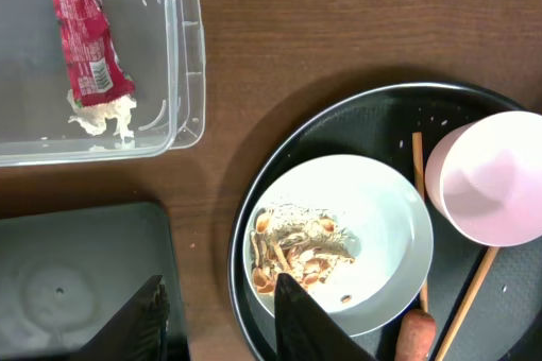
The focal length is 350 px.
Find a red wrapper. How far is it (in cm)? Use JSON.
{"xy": [101, 84], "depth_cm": 30.3}
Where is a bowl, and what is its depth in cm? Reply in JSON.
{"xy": [346, 185], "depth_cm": 34.2}
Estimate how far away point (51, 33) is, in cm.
33.0
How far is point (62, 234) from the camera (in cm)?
35.2
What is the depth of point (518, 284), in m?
0.361
